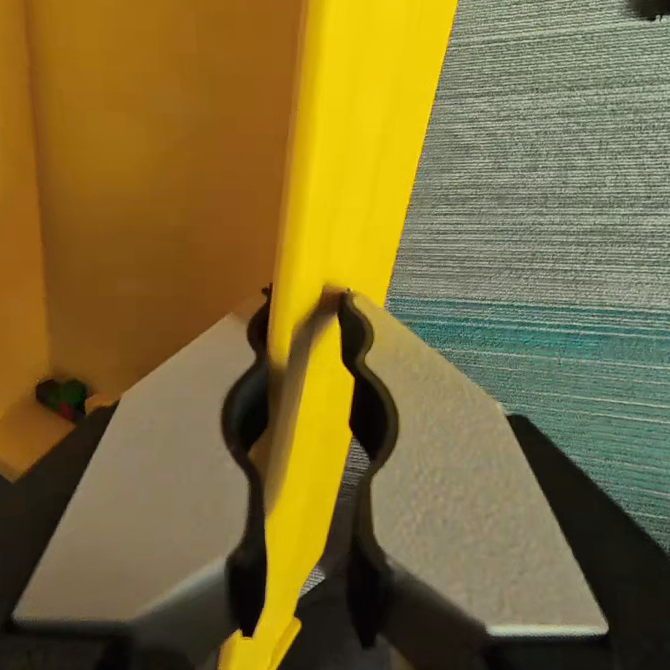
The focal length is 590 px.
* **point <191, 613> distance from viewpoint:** 7 cm.
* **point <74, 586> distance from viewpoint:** 7 cm.
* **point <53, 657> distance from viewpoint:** 6 cm.
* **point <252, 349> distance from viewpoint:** 11 cm.
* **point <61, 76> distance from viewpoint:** 24 cm.
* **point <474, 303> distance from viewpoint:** 110 cm.
